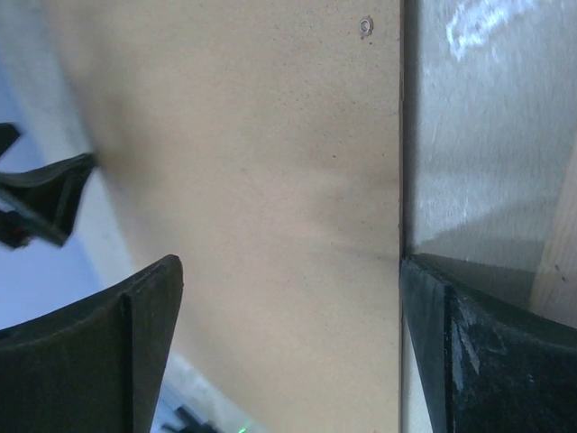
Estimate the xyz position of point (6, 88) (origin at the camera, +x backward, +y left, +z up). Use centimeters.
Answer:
(-48.0, 34.3, 15.5)

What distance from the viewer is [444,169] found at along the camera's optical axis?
0.416 feet

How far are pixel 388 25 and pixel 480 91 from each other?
0.035 meters

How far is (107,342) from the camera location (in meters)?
0.089

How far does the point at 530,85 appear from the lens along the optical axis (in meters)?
0.101

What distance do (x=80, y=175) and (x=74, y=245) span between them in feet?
0.939

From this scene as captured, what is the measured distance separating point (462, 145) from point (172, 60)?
0.519 ft

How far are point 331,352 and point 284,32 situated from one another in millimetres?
161

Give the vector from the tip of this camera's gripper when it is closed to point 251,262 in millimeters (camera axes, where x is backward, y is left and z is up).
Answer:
(-87, 23, -10)

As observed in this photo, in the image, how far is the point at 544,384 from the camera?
6.2cm

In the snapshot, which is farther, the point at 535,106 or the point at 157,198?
the point at 157,198

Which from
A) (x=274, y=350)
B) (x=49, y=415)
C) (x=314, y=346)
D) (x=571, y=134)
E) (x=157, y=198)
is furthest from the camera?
(x=157, y=198)

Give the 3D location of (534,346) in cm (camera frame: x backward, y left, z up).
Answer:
(-6.6, -4.2, -2.2)

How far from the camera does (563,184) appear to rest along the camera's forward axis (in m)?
0.104

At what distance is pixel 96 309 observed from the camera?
0.091m

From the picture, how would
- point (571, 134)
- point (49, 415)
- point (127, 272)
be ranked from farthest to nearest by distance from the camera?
point (127, 272) > point (571, 134) > point (49, 415)

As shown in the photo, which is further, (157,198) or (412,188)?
(157,198)

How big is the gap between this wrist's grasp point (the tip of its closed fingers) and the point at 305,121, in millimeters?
58

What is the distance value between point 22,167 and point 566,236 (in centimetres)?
59.1

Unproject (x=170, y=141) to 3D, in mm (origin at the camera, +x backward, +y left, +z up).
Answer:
(-246, 73, 47)

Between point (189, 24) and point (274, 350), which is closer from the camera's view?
point (189, 24)

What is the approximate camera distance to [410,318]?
0.443 feet

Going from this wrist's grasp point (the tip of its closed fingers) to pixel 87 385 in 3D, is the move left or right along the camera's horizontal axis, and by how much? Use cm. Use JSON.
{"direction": "left", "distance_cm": 4.3}

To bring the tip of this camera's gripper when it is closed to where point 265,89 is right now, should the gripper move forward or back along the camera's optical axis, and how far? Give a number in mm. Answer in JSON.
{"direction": "forward", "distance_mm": 19}

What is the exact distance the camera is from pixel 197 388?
0.432 meters

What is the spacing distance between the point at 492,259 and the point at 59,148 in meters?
0.448

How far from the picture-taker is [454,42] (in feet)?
0.360
